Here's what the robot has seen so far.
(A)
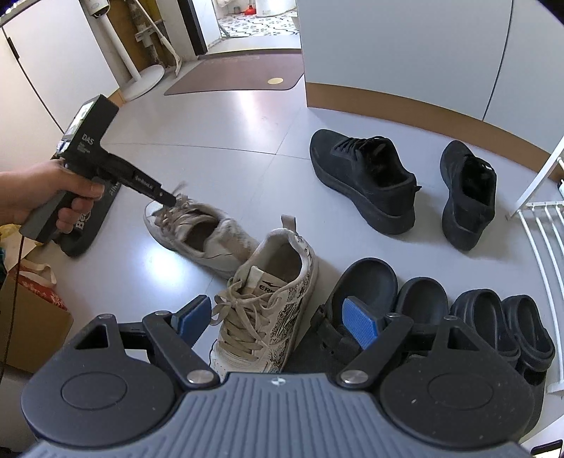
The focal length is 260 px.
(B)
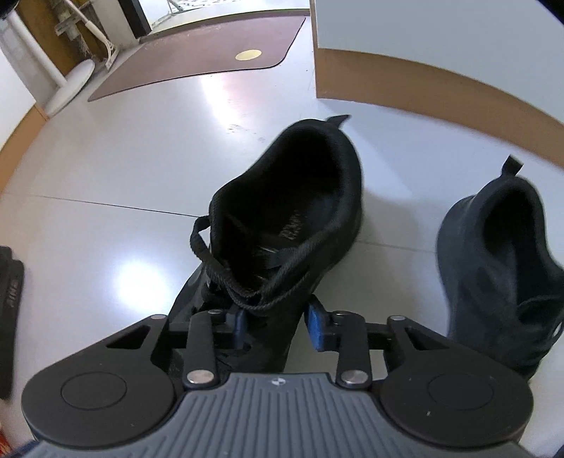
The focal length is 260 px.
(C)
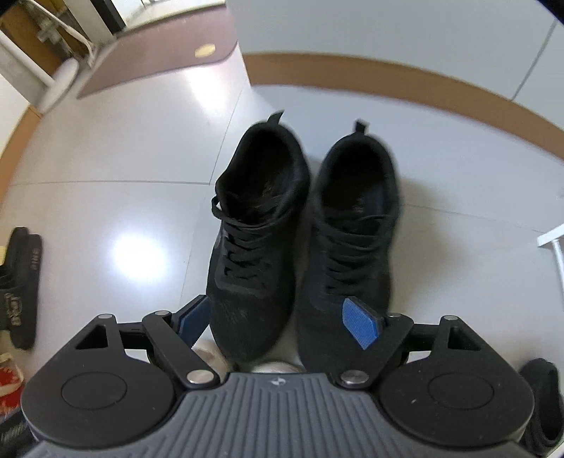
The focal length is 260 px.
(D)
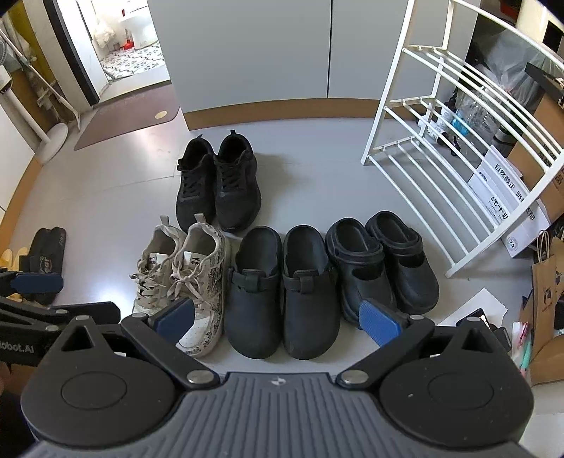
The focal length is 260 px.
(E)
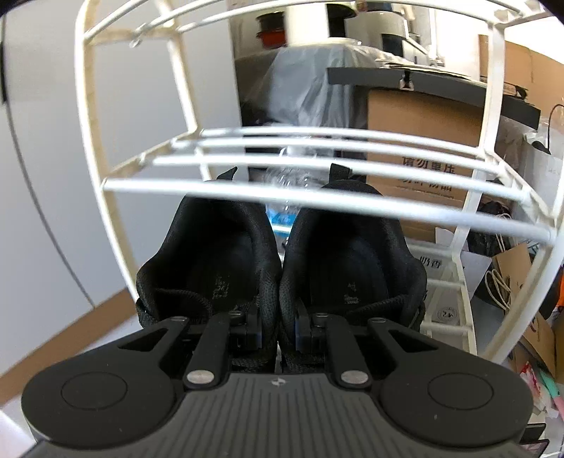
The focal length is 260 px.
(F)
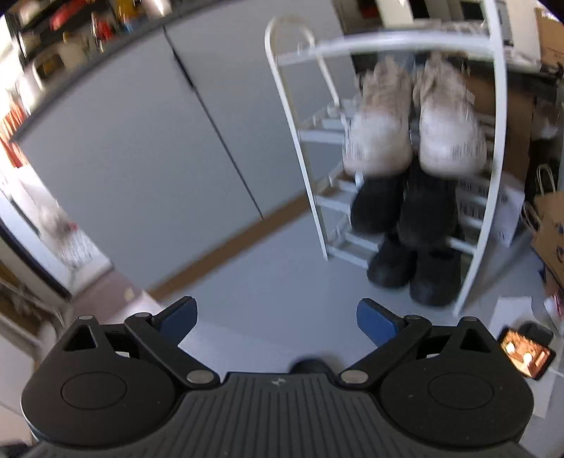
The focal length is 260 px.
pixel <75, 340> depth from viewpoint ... 2.4 inches
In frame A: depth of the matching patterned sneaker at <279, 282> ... 13.5 inches
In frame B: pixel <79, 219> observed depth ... 12.4 inches
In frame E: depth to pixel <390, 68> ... 14.6 inches
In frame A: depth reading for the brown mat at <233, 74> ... 34.9 inches
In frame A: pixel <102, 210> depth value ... 22.5 inches
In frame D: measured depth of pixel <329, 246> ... 22.6 inches
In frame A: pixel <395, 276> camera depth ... 14.9 inches
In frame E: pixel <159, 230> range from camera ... 20.6 inches
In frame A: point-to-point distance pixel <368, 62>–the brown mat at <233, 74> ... 24.1 inches
